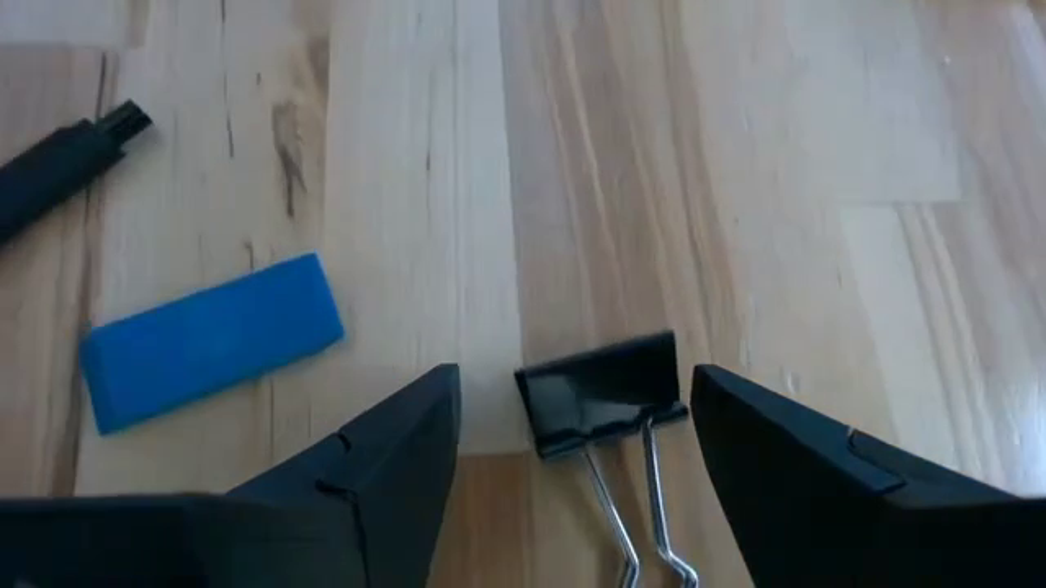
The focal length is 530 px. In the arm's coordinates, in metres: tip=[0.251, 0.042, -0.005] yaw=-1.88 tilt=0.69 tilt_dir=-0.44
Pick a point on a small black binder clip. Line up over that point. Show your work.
Small black binder clip: pixel (600, 397)
Where the gripper would land: (582, 386)
Gap right in the picture ≈ 0.004 m
Gap up in the picture ≈ -0.002 m
Picture right, in the arm's axes = (cos(yaw), sin(yaw)) = (cos(-1.88), sin(-1.88)) = (-0.304, -0.953)
Picture up, in the arm's axes = (-sin(yaw), cos(yaw)) = (0.953, -0.304)
Move = gap right * picture right + gap up * picture up = 0.004 * (-0.304, -0.953) + (-0.002) * (0.953, -0.304) = (-0.003, -0.003) m
Goal = tip + move = (0.251, 0.042) + (-0.003, -0.003) = (0.248, 0.039) m
Distance to move = sqrt((-0.003)^2 + (-0.003)^2) = 0.004 m
Lined up to begin with (within 0.02 m)? 0.004 < 0.02, so yes
